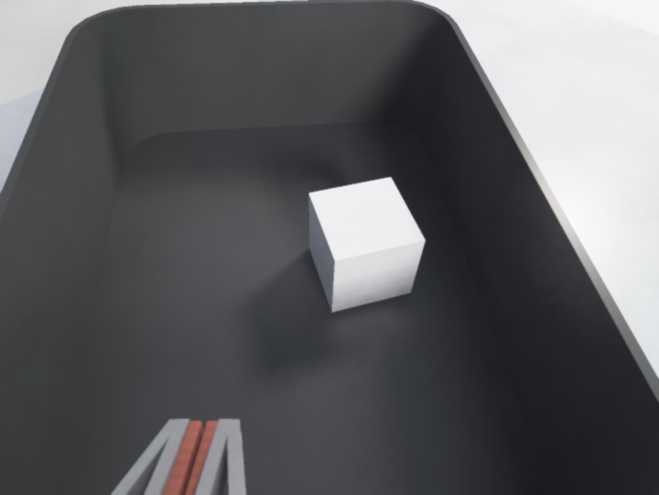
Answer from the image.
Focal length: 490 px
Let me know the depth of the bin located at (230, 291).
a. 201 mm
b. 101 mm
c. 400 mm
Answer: a
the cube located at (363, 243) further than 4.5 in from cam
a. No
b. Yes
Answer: b
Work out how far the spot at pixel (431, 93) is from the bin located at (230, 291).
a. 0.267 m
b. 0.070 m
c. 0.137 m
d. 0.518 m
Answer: c
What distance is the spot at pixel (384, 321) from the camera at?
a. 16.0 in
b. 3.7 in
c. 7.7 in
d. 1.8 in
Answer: c
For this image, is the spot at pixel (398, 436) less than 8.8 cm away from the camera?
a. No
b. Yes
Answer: a
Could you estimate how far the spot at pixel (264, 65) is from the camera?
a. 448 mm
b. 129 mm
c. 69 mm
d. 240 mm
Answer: d
